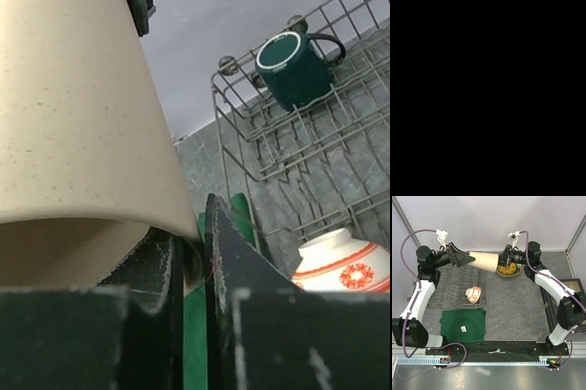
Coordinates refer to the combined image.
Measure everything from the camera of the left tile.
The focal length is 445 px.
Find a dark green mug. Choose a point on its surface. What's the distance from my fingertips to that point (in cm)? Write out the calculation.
Where the fingertips would meet: at (198, 206), depth ≈ 14.9 cm
Dark green mug: at (296, 68), depth ≈ 59.9 cm
Forward = object depth - fingertip depth = 59.9 - 14.9 = 45.0 cm
Right of the fingertips ≈ 12.6 cm
Down from the fingertips ≈ -12.4 cm
Total distance = sqrt(forward^2 + right^2 + down^2) = sqrt(45.0^2 + 12.6^2 + (-12.4)^2) = 48.3 cm
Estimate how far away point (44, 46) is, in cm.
12.8
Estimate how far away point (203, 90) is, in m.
0.822
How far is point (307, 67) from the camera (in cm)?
60.5
